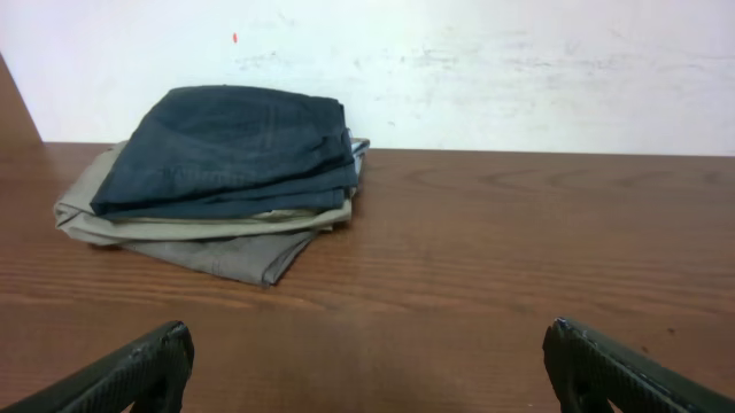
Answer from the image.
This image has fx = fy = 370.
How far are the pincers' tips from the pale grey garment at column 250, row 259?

Close to 266 mm.

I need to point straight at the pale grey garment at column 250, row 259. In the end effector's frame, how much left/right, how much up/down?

Go 108 mm to the left and 120 mm down.

